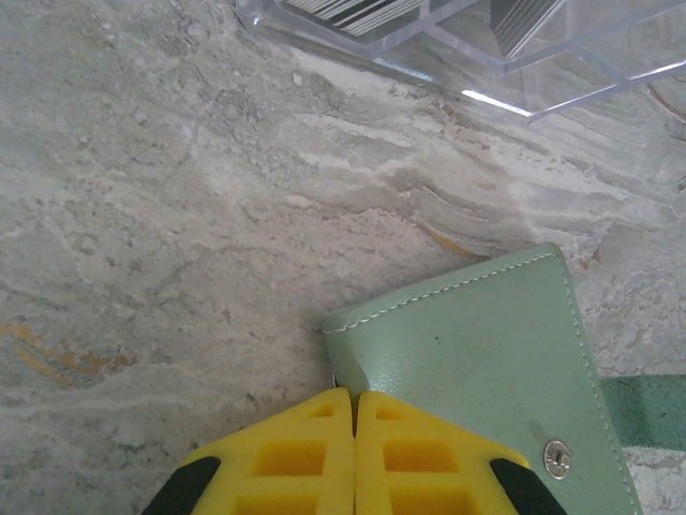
i need the depth for the card holder at [482, 354]
a: 6.6 cm
b: 15.9 cm
c: 24.7 cm
d: 10.2 cm
d
Depth estimate for the spot at pixel [361, 398], please.
a: 36.4 cm
b: 17.6 cm
c: 75.3 cm
d: 8.5 cm
d
What depth does the camera see the desk at [161, 215] at?
a: 21.8 cm
b: 8.6 cm
c: 13.7 cm
b
